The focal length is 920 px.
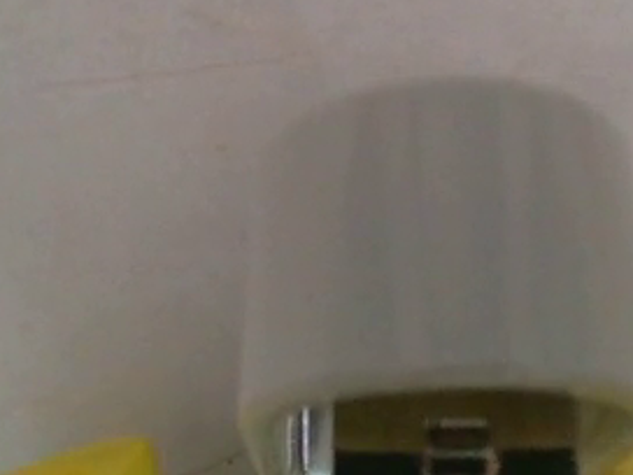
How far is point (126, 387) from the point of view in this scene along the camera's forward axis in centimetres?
11.2

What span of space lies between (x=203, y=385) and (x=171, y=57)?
39 millimetres

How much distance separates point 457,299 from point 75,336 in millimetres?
61

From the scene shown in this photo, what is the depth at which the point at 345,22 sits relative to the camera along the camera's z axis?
107mm

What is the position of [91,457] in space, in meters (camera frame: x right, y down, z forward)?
(-0.021, 0.020, 0.089)

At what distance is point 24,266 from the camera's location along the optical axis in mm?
111

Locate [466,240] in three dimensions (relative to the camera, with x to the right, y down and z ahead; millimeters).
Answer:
(11, 0, 66)

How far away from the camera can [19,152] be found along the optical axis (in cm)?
11.0

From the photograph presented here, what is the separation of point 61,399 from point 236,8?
0.051m

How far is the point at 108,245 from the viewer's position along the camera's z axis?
11.0cm

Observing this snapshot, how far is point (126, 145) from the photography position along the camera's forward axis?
10.9cm

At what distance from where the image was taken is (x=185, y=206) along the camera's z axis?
110mm

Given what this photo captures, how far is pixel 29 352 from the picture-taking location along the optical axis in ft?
0.367

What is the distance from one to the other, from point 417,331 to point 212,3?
59 millimetres

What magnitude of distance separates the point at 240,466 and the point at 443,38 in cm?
5.6

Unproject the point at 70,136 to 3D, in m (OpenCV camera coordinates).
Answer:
(-0.029, -0.012, 0.109)

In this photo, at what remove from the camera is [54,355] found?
0.112 meters

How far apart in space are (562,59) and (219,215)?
4.5 cm
